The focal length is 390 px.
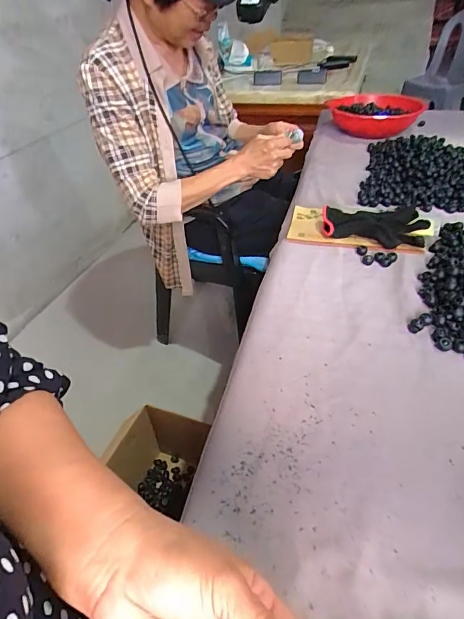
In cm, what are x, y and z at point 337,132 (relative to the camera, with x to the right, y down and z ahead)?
(30.0, -50.4, 111.0)

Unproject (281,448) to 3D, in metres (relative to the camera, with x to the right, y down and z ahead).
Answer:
(0.046, 0.129, 0.363)

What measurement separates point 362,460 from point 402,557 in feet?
0.258

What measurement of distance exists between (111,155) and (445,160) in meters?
0.693

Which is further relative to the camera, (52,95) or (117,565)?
(52,95)

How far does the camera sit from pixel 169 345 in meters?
1.236

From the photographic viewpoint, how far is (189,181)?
32.33 inches

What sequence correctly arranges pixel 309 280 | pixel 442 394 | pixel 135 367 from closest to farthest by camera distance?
1. pixel 442 394
2. pixel 309 280
3. pixel 135 367

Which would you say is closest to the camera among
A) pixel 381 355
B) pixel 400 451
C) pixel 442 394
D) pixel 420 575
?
pixel 420 575

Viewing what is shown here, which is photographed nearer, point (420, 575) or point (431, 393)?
point (420, 575)

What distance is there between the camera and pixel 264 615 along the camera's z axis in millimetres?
189

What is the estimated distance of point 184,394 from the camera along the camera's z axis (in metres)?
1.194

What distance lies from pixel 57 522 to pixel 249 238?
774mm

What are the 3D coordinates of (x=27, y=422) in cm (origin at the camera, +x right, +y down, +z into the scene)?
(-14.4, 7.9, 27.5)

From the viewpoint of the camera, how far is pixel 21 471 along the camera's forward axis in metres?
0.251

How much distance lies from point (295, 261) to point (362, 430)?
0.951ft

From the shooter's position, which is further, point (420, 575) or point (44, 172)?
point (44, 172)

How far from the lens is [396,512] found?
31.9 cm

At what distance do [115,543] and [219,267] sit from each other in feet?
2.754

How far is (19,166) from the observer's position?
1219 mm

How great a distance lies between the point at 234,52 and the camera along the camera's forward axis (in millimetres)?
2203

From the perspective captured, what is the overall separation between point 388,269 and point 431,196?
30.6 cm

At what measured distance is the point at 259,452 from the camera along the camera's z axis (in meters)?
0.361
